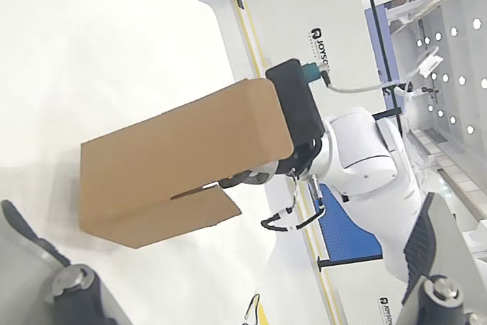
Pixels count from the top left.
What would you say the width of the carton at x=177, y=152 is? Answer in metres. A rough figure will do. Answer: Around 0.11 metres.
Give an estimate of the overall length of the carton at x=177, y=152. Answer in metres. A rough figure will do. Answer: Around 0.19 metres.
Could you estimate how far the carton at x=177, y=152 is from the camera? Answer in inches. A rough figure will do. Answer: Around 10 inches.
